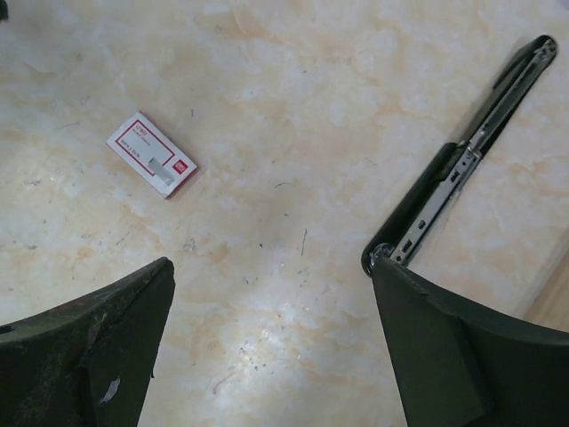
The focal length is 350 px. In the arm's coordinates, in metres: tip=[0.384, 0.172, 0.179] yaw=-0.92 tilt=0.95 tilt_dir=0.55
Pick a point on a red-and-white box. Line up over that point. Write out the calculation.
Red-and-white box: at (139, 142)
Where the gripper would land: (250, 252)
Gap right in the image ≈ -0.098 m
Gap up in the image ≈ 0.093 m
Image right, in the arm's axes = (cos(yaw), sin(yaw)) = (cos(-0.92), sin(-0.92)) = (0.606, -0.796)
Image up, in the arm's axes = (-sin(yaw), cos(yaw)) = (0.796, 0.606)
Move = gap right * image right + gap up * image up = -0.098 * (0.606, -0.796) + 0.093 * (0.796, 0.606) = (0.015, 0.134) m
New position = tip + move = (0.384, 0.172) + (0.015, 0.134) = (0.399, 0.306) m
Length of the move = sqrt(0.015^2 + 0.134^2) = 0.135 m
Already lined up (within 0.02 m)? 0.135 >= 0.02, so no
